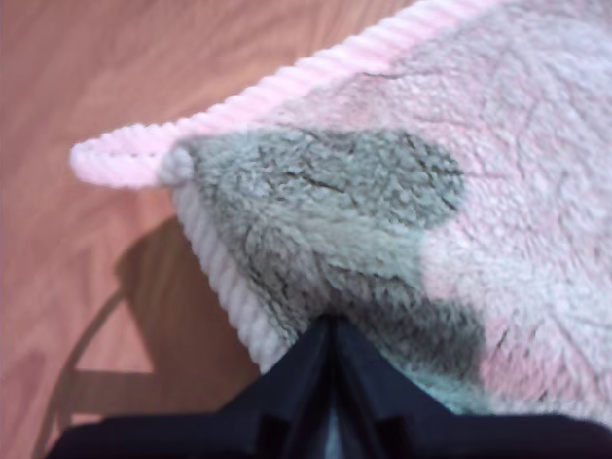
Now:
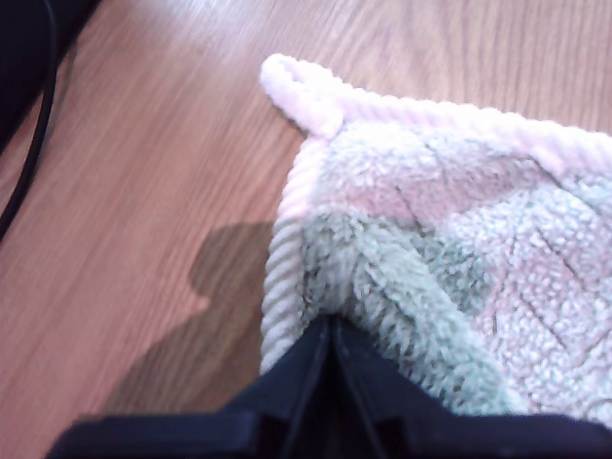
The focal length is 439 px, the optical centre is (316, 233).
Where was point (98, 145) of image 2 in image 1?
out of view
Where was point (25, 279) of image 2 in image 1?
out of view
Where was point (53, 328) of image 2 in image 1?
out of view
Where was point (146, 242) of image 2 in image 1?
out of view
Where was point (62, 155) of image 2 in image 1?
out of view
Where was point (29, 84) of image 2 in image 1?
out of view
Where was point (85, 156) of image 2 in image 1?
out of view
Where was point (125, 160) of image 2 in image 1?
out of view
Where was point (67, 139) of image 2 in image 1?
out of view
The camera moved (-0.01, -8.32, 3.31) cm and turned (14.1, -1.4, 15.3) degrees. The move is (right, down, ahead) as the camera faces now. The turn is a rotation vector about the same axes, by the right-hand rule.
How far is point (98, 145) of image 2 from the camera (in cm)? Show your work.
Same point in image 1: out of view, so can't triangulate
Estimated depth ≈ 19.1 cm
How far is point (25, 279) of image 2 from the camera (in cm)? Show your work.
Same point in image 1: out of view, so can't triangulate
Estimated depth ≈ 17.7 cm
